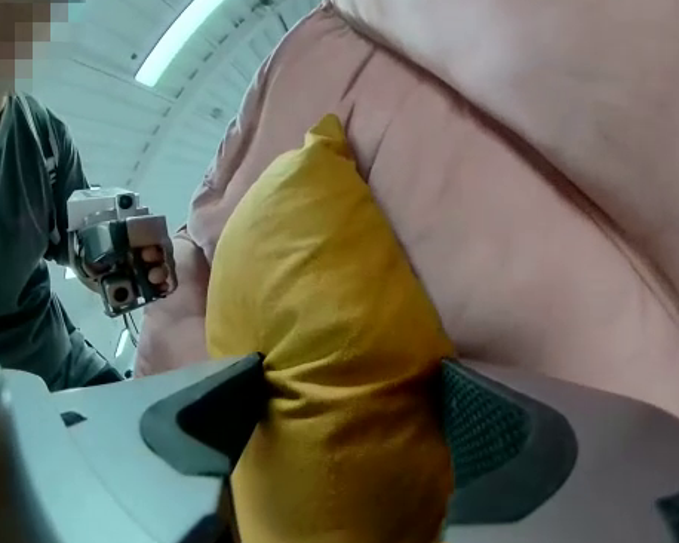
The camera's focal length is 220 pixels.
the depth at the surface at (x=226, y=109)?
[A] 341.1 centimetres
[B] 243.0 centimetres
B
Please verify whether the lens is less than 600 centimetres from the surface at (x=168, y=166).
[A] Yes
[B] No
A
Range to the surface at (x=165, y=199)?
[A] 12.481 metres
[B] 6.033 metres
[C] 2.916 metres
C
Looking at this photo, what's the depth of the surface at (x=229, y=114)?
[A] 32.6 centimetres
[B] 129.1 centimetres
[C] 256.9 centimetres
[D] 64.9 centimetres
C
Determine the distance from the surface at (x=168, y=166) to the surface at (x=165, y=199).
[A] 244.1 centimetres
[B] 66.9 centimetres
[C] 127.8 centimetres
B
